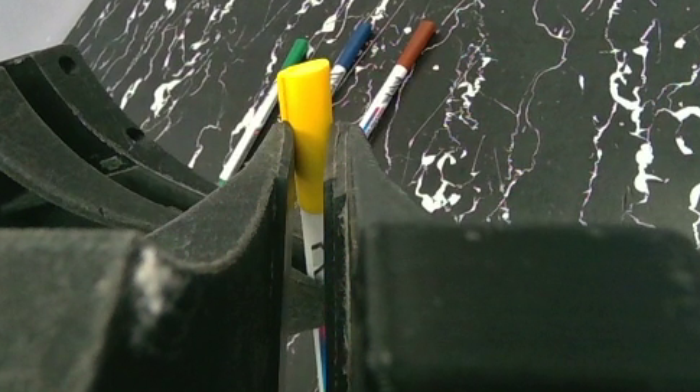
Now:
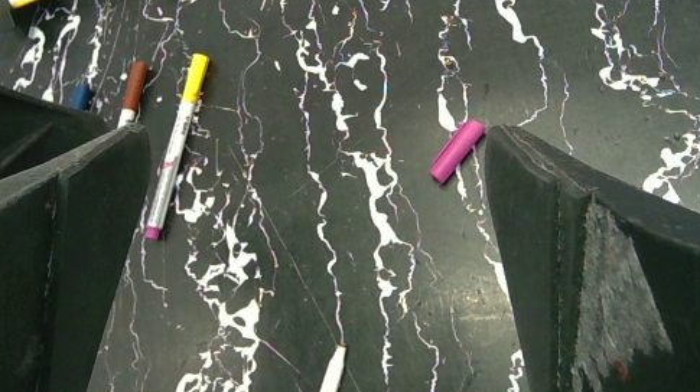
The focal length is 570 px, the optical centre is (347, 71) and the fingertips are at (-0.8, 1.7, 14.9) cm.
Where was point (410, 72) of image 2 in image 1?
out of view
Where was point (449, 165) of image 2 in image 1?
out of view
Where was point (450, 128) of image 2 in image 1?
out of view
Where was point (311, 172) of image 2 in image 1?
[582, 221]
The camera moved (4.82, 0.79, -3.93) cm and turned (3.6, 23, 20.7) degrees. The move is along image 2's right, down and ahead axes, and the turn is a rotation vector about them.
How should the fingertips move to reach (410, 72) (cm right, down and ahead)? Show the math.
Match in image 1: out of view, so can't triangulate
Depth by eye ≈ 37.8 cm
Right of the camera = (x - centre x) * depth / focal length = (410 - 347) * 37.8 / 570 = 4.2 cm
Down from the camera = (y - centre y) * depth / focal length = (72 - 71) * 37.8 / 570 = 0.1 cm
Offset = (right, down, depth) - fingertips = (4.2, 0.1, 37.8) - (-0.8, 1.7, 14.9) = (5.0, -1.6, 22.9) cm
Between the fingers? no
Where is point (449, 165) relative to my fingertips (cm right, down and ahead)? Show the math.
Match in image 1: out of view, so can't triangulate
Depth by eye ≈ 33.1 cm
Right of the camera = (x - centre x) * depth / focal length = (449 - 347) * 33.1 / 570 = 5.9 cm
Down from the camera = (y - centre y) * depth / focal length = (165 - 71) * 33.1 / 570 = 5.5 cm
Offset = (right, down, depth) - fingertips = (5.9, 5.5, 33.1) - (-0.8, 1.7, 14.9) = (6.7, 3.8, 18.2) cm
Between the fingers? no
